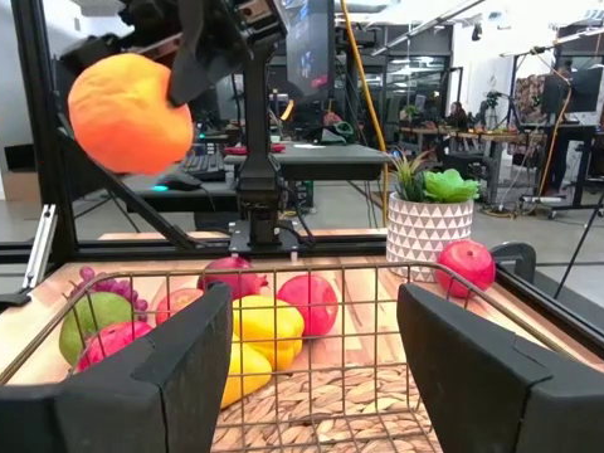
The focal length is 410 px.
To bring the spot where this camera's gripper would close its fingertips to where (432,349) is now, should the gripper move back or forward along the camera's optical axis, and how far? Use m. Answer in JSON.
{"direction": "back", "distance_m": 0.021}

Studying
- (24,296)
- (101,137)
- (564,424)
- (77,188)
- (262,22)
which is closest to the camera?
(564,424)

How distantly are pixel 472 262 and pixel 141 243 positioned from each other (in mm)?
576

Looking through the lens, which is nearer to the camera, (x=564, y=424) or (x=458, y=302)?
(x=564, y=424)

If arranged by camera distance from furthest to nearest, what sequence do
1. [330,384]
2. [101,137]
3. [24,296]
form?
[24,296]
[330,384]
[101,137]

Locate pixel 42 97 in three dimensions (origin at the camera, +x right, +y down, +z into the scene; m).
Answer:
(-0.421, -0.209, 0.640)

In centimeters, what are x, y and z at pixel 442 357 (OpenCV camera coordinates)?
(2.9, 2.7, 8.4)

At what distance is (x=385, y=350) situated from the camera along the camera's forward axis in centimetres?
45.1

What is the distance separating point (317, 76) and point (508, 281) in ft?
2.440

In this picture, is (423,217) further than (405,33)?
No

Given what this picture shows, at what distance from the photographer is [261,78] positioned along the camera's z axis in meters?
0.671

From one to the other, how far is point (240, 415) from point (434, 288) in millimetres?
374

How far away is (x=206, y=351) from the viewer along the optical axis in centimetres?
7.7

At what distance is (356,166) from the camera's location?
108.2cm

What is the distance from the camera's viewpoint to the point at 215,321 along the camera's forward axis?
82 millimetres

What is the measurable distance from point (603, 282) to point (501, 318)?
293.4 centimetres

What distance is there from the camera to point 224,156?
1.473 metres

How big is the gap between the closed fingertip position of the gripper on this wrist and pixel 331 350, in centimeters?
36.4

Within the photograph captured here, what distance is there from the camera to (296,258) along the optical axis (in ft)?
2.383

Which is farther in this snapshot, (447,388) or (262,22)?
(262,22)

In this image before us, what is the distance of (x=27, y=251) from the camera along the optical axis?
2.373 feet

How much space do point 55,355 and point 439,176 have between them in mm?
563

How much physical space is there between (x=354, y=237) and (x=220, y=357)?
2.395 feet

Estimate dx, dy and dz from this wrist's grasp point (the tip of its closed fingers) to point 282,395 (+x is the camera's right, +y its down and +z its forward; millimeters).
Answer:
(-24, 138, 268)

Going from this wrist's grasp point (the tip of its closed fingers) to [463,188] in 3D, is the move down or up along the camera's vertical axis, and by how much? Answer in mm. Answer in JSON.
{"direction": "up", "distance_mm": 76}

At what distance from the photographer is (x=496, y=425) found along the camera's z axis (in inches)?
2.67

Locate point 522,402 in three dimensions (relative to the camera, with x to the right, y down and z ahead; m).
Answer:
(0.033, 0.026, 0.061)
